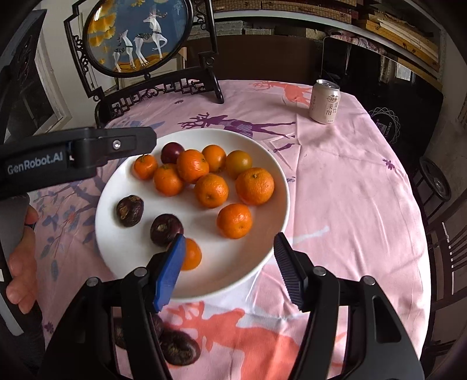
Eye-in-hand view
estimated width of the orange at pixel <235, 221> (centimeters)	3.8
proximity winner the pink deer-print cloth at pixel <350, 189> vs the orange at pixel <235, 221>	orange
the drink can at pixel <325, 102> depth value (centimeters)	29.9
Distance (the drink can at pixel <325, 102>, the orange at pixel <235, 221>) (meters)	0.306
